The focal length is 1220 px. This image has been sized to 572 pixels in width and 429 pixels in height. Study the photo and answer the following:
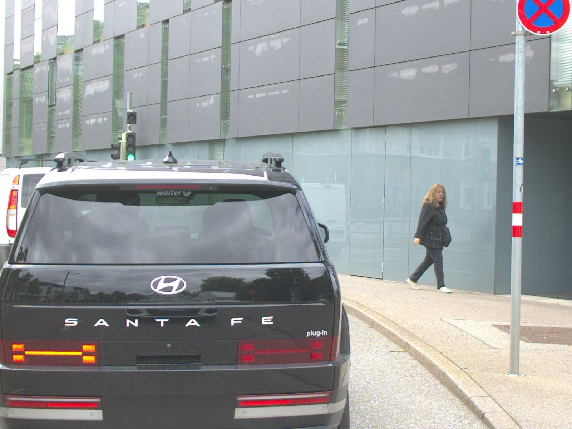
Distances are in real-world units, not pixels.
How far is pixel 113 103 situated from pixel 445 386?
91.7 feet

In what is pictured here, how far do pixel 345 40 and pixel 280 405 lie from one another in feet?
60.7

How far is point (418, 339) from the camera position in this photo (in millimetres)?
12003

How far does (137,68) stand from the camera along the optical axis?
114ft

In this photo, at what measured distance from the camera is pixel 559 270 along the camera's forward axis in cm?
1953

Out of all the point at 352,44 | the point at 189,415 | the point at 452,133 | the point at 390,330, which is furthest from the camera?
the point at 352,44

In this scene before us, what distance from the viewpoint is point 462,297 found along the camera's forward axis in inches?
722

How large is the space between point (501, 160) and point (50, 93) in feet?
87.8

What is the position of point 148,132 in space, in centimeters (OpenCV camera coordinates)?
(-379, -225, 3364)

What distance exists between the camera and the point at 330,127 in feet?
79.2

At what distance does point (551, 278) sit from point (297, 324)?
47.4ft

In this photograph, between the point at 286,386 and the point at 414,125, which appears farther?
the point at 414,125

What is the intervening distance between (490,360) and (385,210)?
11.9 metres

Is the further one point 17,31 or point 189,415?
point 17,31

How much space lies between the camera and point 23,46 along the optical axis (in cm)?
4653

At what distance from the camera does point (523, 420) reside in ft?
26.5

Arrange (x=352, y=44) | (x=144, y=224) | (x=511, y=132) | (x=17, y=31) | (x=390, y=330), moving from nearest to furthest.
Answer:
(x=144, y=224) → (x=390, y=330) → (x=511, y=132) → (x=352, y=44) → (x=17, y=31)

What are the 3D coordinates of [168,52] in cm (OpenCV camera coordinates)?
(-310, -427, 3235)

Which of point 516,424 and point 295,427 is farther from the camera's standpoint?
point 516,424

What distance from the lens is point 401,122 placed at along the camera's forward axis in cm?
2165

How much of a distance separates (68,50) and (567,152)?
24904mm

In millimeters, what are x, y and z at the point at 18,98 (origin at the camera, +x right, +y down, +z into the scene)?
(-11834, -5113, 53978)

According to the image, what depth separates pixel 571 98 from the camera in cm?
1773
